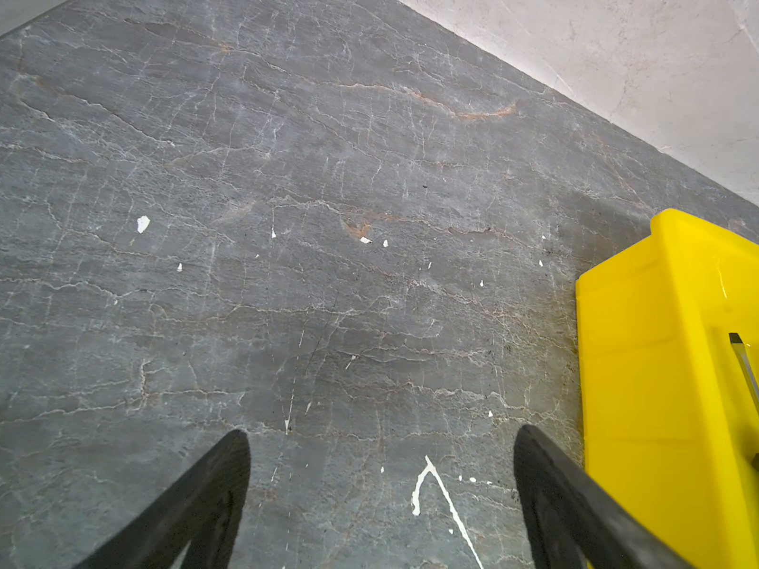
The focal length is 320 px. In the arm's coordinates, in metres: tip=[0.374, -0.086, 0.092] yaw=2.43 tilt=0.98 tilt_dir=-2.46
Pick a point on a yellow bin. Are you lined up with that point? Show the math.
Yellow bin: pixel (673, 431)
Going straight down, the gripper lands at: (340, 456)
Error right in the picture ≈ 0.145 m
Error up in the picture ≈ 0.008 m
Picture right, in the arm's axes = (cos(yaw), sin(yaw)) = (cos(2.43), sin(2.43)) = (-0.757, 0.653)
Picture up, in the arm's axes = (-sin(yaw), cos(yaw)) = (-0.653, -0.757)
Move = error right · picture right + error up · picture up = 0.145 · (-0.757, 0.653) + 0.008 · (-0.653, -0.757) = (-0.115, 0.089) m
Target = tip + move = (0.374, -0.086) + (-0.115, 0.089) = (0.259, 0.003) m
Distance to move = √((-0.115)² + 0.089²) = 0.145 m
Lined up (within 0.02 m)? 0.145 ≥ 0.02, so no
